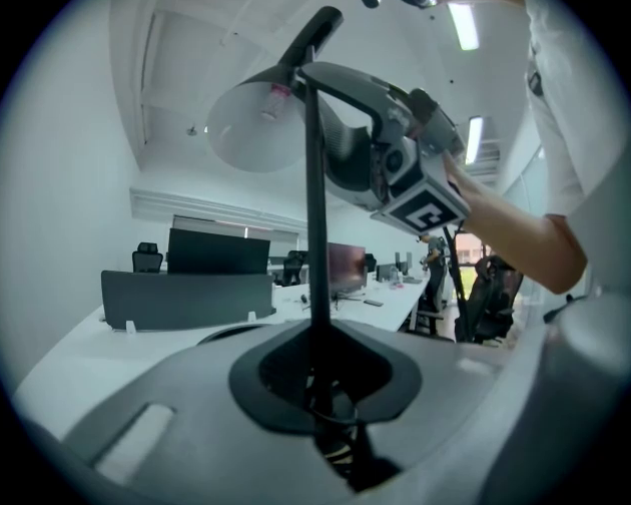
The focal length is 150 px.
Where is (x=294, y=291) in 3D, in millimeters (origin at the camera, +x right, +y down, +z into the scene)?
(-212, 400, 1529)

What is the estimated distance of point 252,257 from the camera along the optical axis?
990 millimetres

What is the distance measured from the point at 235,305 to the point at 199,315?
0.617ft

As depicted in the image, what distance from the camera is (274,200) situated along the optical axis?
440.3 cm

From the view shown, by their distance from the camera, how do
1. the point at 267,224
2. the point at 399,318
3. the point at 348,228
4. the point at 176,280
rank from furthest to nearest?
the point at 348,228
the point at 267,224
the point at 399,318
the point at 176,280

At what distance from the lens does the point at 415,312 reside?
1468 mm

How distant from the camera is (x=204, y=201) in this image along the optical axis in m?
2.798

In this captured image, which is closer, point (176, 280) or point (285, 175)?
point (176, 280)

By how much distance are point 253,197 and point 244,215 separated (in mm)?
582

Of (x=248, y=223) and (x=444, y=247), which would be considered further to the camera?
(x=248, y=223)

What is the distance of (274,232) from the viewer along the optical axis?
4703 millimetres

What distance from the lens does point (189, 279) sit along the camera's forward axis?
0.566 metres

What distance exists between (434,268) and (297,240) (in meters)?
4.172

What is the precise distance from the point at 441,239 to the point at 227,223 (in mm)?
5022

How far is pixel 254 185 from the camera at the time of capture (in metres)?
3.917

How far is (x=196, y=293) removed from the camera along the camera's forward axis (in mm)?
589

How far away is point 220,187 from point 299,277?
3019mm

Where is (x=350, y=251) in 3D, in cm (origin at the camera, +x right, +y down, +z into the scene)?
(29.0, -0.4, 124.9)

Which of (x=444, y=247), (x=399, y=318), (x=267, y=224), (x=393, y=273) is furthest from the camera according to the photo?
(x=267, y=224)

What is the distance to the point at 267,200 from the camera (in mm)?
4254

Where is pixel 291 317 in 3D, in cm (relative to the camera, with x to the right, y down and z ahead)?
(-14.4, 39.7, 88.1)

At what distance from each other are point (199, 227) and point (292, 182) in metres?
3.117

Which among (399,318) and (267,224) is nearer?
(399,318)
